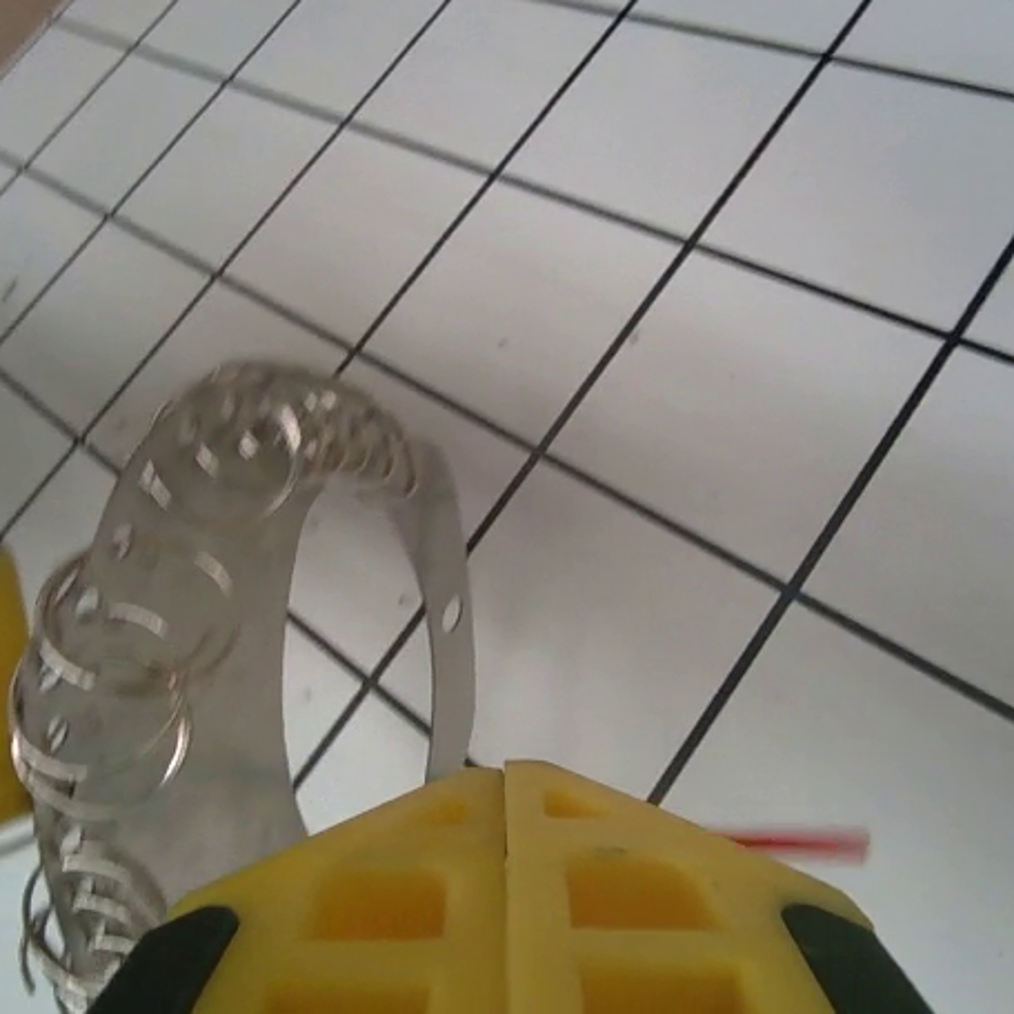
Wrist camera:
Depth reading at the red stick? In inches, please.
It's roughly 9.2 inches from the lens.
